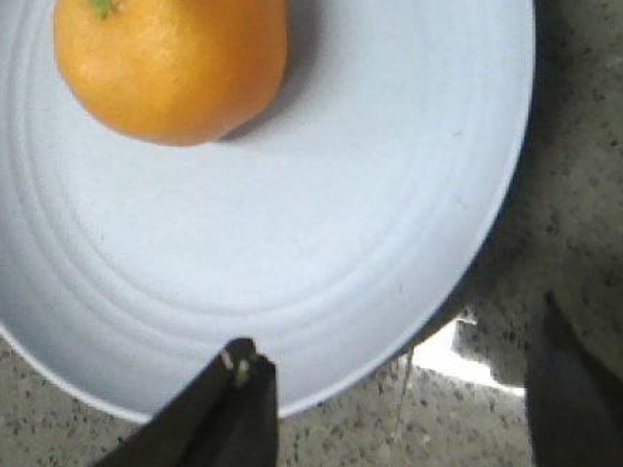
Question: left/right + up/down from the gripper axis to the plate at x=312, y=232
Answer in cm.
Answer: left: 2.8 cm, down: 2.5 cm

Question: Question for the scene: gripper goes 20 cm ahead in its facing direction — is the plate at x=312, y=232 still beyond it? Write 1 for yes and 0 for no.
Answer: 0

